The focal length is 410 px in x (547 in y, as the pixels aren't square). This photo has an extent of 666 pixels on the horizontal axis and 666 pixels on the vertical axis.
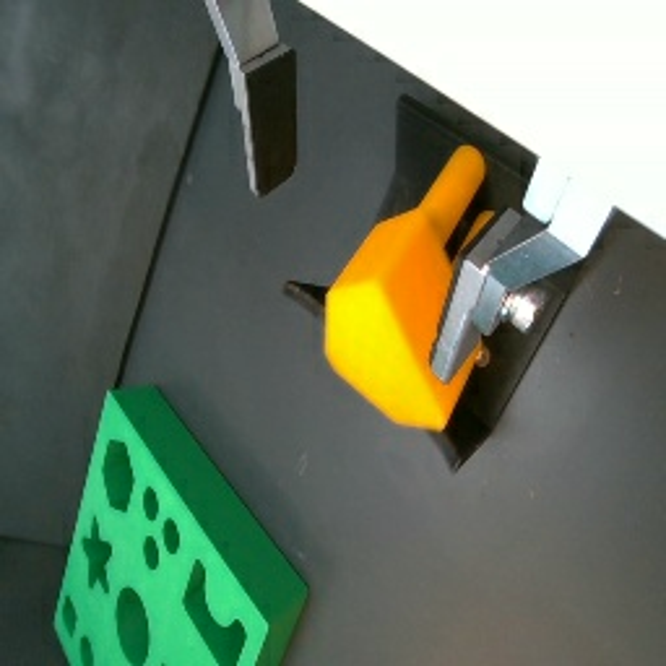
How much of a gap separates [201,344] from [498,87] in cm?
35.0

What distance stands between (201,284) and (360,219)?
0.171 meters

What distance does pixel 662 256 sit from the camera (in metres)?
0.201

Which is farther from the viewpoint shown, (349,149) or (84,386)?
(84,386)

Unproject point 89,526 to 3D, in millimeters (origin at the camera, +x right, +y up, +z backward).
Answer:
(-235, -143, -403)

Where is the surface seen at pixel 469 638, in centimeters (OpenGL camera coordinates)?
(9.0, -14.2, -25.1)

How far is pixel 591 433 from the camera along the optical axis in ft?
0.712

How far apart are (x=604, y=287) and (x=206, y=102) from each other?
0.342 m

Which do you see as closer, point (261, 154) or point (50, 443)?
point (261, 154)

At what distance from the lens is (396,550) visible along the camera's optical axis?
278 mm

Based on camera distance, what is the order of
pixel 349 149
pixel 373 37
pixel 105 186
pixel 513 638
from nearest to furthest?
pixel 373 37 → pixel 513 638 → pixel 349 149 → pixel 105 186

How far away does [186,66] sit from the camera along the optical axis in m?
0.364

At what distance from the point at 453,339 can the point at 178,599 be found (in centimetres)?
30.5

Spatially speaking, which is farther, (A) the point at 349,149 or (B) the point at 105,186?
(B) the point at 105,186

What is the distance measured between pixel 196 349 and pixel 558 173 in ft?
1.140

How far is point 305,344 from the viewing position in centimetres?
31.9

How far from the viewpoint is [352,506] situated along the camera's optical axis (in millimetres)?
297

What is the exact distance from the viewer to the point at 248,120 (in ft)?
0.500

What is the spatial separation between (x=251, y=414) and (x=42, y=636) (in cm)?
33.4

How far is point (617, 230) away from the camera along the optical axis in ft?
0.692

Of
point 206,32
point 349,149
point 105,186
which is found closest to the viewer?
point 349,149

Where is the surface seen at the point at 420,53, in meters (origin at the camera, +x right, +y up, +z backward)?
(0.018, 0.041, -0.077)

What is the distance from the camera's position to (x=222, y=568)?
11.81 inches
